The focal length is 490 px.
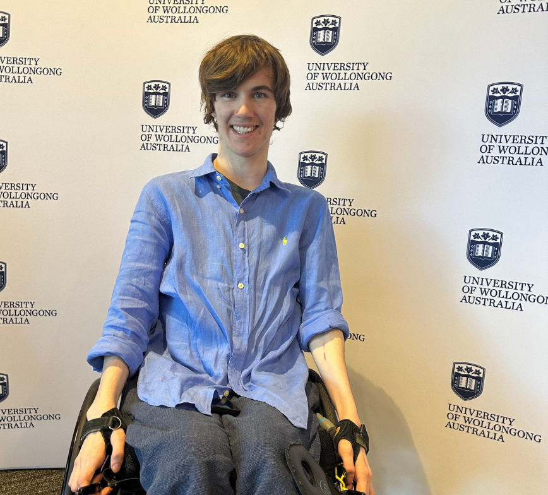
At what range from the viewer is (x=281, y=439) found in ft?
3.29

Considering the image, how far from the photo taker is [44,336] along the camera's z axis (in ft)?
6.40

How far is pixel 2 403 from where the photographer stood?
1970 mm

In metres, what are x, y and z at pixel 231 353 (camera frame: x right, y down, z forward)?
(-0.11, 0.27, 1.22)

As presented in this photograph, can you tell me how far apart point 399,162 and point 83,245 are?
4.14 feet

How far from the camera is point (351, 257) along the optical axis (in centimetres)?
192

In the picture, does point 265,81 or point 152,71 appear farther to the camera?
point 152,71

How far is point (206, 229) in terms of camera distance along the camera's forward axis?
127 centimetres

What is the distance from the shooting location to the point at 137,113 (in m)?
1.88

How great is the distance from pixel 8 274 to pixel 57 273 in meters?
0.19

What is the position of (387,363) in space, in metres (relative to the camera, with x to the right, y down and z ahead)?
(0.45, 0.46, 1.92)

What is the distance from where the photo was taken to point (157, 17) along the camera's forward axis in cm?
184

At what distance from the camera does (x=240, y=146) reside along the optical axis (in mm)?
1286

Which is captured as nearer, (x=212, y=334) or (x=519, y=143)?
(x=212, y=334)

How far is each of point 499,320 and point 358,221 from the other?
0.61 metres

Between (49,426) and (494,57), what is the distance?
7.24ft

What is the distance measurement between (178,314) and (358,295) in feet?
2.90

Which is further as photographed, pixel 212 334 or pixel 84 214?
pixel 84 214

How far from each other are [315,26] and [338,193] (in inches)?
24.4

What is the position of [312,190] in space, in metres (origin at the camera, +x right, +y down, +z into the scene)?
(0.11, -0.17, 1.43)

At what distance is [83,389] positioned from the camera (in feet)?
6.56
